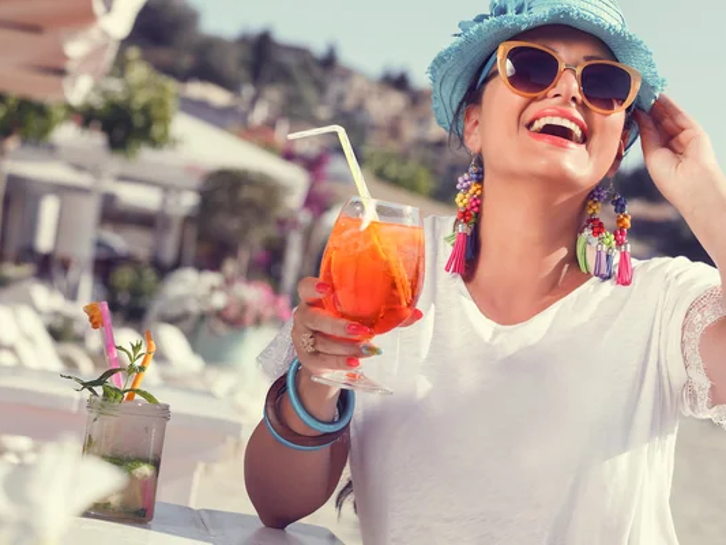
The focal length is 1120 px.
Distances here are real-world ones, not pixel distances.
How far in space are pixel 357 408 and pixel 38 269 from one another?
14799mm

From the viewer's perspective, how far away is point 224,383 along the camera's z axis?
6923 mm

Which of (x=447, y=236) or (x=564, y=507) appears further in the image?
(x=447, y=236)

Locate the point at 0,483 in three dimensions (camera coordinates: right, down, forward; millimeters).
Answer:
(-296, 172, 919)

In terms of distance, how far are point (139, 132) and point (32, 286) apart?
273 centimetres

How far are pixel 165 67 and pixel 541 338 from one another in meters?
74.5

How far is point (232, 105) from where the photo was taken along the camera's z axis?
2804 inches

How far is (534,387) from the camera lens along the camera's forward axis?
6.58 feet

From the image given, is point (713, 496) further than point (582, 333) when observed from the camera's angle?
Yes

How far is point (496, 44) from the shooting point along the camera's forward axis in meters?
2.24

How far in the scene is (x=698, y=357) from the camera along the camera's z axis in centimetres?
193

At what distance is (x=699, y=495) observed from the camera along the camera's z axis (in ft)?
29.9

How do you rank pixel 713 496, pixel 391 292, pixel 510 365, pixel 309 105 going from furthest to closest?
pixel 309 105 > pixel 713 496 > pixel 510 365 > pixel 391 292

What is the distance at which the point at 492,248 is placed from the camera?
2.25m

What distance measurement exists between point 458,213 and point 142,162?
11.3 meters

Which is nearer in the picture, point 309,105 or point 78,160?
point 78,160

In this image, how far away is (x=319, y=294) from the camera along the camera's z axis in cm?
174

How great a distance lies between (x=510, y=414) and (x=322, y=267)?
45 centimetres

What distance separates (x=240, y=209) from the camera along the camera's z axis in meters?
16.4

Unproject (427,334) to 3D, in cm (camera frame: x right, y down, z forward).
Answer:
(12, 12, 216)

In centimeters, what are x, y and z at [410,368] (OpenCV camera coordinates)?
(9, 18, 210)

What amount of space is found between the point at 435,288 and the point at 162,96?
452 inches

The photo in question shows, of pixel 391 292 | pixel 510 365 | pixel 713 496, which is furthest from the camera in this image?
pixel 713 496
